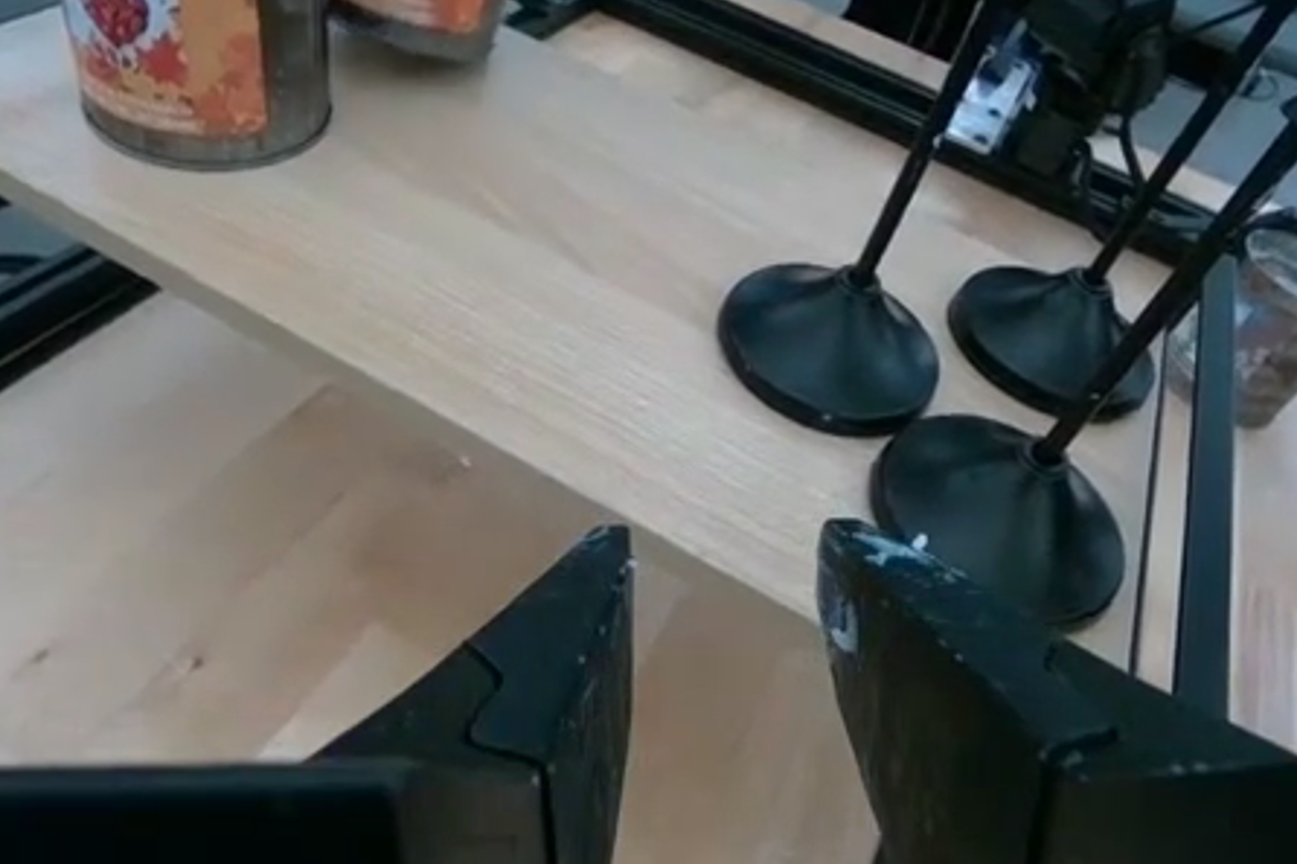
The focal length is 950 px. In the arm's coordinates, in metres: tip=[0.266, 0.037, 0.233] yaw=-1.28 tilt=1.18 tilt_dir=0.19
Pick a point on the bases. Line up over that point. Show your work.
Bases: pixel (827, 341)
Going straight down, the gripper lands: below the picture
Error right in the picture ≈ 0.063 m
Error up in the picture ≈ 0.139 m
Picture right, in the arm's axes = (cos(yaw), sin(yaw)) = (cos(-1.28), sin(-1.28)) = (0.287, -0.958)
Picture up, in the arm's axes = (-sin(yaw), cos(yaw)) = (0.958, 0.287)
Move = error right × picture right + error up × picture up = 0.063 × (0.287, -0.958) + 0.139 × (0.958, 0.287) = (0.151, -0.020) m
New position = tip + move = (0.266, 0.037) + (0.151, -0.020) = (0.417, 0.017) m
Distance to move = √(0.151² + (-0.020)²) = 0.152 m
Lined up before the move (within 0.02 m)? 0.152 ≥ 0.02, so no
